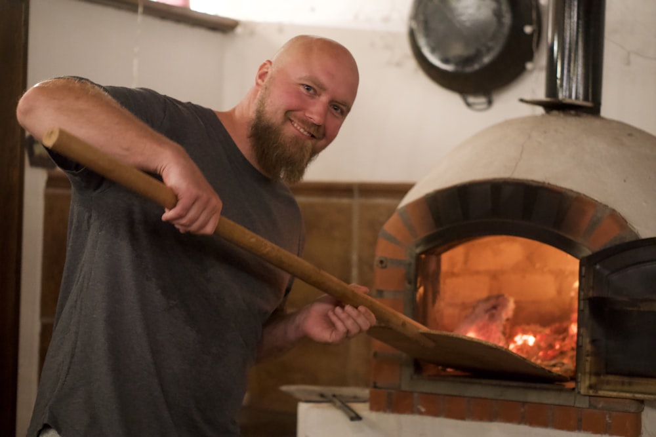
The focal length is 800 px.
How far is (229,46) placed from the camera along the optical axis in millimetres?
3816

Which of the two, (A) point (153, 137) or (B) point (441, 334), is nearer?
(A) point (153, 137)

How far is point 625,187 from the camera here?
246cm

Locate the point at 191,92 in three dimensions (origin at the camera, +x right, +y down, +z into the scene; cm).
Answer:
(-63, -58, 365)

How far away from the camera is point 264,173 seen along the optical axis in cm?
171

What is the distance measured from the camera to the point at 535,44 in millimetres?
3203

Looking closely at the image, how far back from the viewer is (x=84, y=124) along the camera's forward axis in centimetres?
127

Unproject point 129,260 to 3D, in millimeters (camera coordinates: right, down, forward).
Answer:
(-363, 77, 1455)

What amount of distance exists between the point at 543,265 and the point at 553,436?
28.1 inches

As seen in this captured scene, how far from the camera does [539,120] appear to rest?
8.94 ft

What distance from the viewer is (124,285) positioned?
1.45 meters

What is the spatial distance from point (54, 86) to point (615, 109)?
8.10 feet

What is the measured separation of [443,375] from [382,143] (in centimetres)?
127

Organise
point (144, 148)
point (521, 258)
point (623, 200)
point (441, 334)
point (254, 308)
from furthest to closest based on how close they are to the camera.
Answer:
point (521, 258) > point (623, 200) > point (441, 334) > point (254, 308) > point (144, 148)

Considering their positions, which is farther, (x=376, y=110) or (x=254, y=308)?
(x=376, y=110)

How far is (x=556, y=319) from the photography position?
2885 mm

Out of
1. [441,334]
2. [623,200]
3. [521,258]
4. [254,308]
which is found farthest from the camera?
[521,258]

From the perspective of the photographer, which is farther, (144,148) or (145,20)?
(145,20)

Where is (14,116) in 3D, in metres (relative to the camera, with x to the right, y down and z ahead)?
(-1.18, -0.38, 2.98)

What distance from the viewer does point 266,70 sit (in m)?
1.80

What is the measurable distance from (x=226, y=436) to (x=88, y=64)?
7.09ft

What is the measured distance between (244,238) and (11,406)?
2085 mm

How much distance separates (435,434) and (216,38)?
2.15 metres
